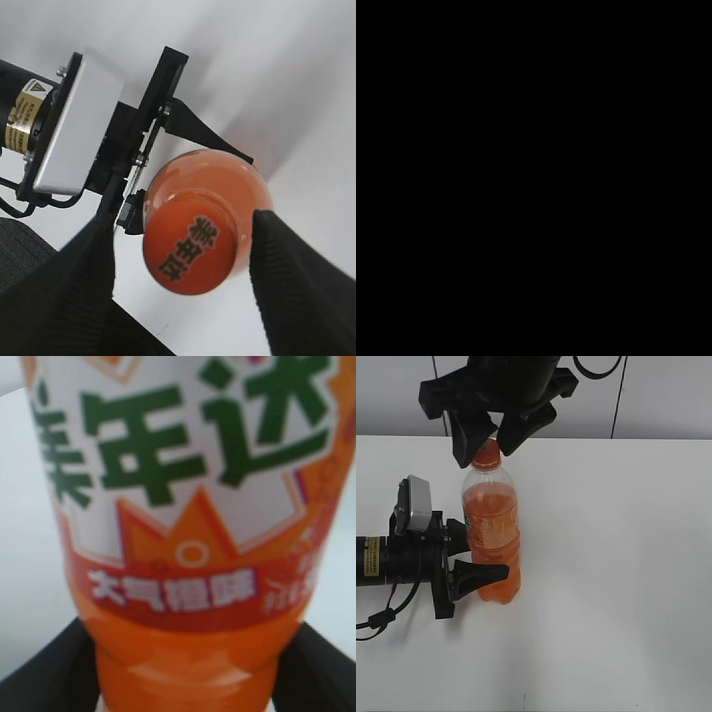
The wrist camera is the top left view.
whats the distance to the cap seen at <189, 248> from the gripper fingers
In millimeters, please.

15 millimeters

